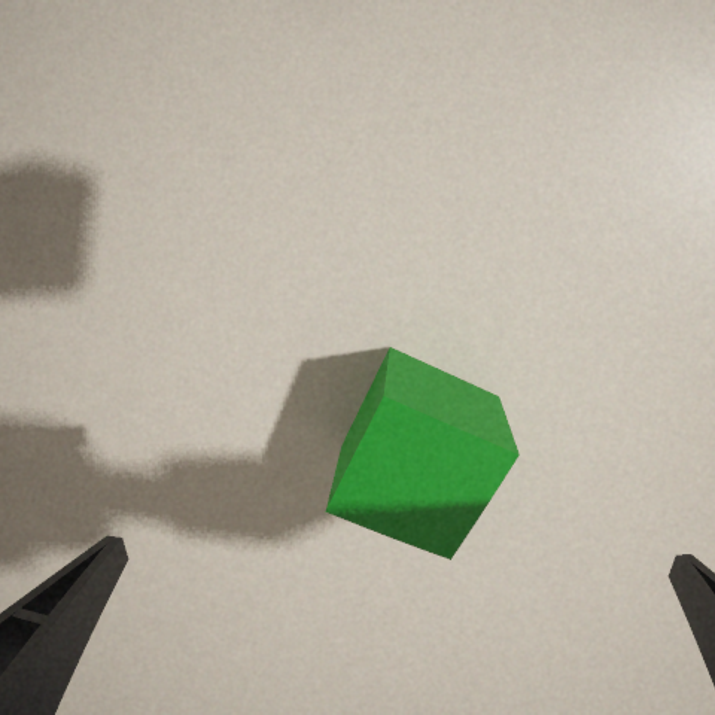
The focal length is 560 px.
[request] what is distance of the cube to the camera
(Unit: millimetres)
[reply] Around 106 millimeters.
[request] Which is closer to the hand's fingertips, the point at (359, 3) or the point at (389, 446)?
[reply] The point at (389, 446).
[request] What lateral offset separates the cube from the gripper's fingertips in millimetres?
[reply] 4 millimeters right.
